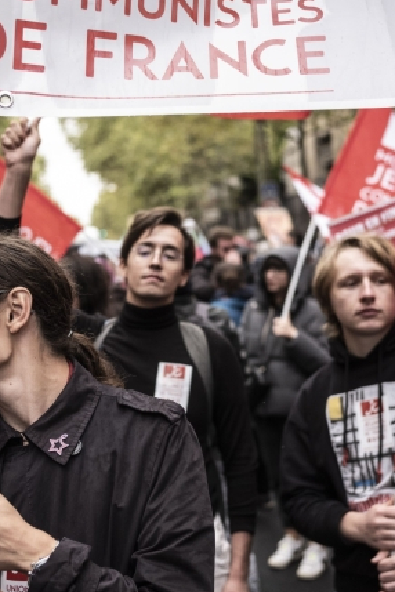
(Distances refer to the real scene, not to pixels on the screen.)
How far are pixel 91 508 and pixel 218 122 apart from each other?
23912mm

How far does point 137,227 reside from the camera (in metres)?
3.61

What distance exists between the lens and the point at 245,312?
21.6ft

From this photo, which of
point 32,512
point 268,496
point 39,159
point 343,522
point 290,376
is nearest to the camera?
point 32,512

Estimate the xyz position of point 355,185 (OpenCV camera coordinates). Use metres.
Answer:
(1.11, -0.78, 5.99)

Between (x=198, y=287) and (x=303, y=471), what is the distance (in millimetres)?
5083

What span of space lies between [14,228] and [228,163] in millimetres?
29393

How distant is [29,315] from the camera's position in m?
1.85

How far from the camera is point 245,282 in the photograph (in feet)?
26.3

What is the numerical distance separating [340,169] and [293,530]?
257 centimetres

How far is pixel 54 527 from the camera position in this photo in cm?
171

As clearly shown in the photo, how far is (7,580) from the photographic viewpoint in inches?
69.5

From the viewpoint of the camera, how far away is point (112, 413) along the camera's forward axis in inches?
72.4

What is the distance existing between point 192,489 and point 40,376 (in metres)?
0.42

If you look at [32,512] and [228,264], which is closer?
[32,512]

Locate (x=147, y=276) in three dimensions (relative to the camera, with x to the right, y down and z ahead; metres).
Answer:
(-0.20, -0.08, 3.39)

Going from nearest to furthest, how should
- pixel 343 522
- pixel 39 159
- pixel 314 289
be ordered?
pixel 343 522
pixel 314 289
pixel 39 159

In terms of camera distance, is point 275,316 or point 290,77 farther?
point 275,316

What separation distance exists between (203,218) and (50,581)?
4798 cm

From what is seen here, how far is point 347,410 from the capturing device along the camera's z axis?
2867 millimetres

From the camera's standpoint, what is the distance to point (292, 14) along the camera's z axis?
203 cm

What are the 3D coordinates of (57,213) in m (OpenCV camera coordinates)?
(-0.94, -0.55, 5.64)

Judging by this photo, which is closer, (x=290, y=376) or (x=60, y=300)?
(x=60, y=300)
